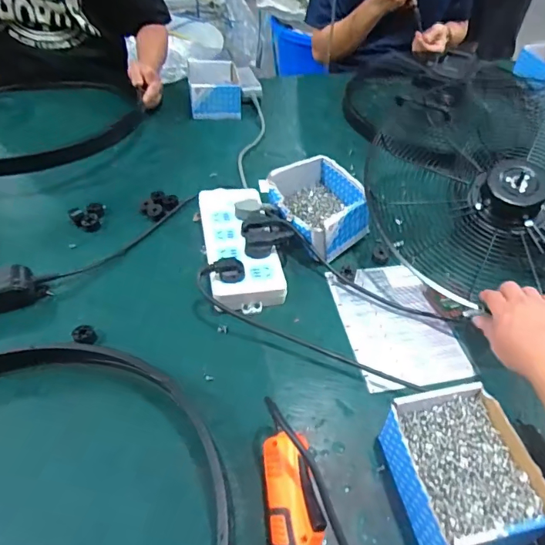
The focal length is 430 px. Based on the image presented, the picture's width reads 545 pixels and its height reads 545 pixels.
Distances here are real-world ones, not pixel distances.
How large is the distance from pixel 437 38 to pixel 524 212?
833mm

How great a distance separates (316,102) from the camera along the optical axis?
109.9cm

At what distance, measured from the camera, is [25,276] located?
62.4 cm

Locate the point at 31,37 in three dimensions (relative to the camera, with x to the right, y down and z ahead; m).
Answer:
(-0.567, -0.559, 1.127)

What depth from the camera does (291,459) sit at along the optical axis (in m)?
0.390

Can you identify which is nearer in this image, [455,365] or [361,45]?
[455,365]

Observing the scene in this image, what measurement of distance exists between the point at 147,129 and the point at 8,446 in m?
0.719

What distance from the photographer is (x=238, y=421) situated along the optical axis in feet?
1.541

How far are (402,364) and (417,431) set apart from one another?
0.133 meters

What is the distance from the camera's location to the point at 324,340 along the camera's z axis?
54.8cm

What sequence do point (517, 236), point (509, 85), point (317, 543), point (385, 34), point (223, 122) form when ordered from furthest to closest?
point (385, 34)
point (223, 122)
point (509, 85)
point (517, 236)
point (317, 543)

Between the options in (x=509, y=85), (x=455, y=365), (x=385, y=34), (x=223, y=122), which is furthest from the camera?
(x=385, y=34)

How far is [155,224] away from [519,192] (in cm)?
56.9

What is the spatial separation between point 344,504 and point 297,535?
0.082 meters

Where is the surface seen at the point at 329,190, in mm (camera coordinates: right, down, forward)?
(103, -140, 747)

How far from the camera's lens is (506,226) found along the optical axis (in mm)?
645

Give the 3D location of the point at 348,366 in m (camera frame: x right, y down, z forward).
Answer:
(0.096, 0.117, 0.521)

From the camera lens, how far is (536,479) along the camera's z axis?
35.1 cm

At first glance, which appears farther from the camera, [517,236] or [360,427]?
[517,236]

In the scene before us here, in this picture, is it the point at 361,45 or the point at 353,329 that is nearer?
the point at 353,329

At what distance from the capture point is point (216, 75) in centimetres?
105.5

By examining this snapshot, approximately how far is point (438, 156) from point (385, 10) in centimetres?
54.4

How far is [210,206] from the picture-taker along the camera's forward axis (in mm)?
693
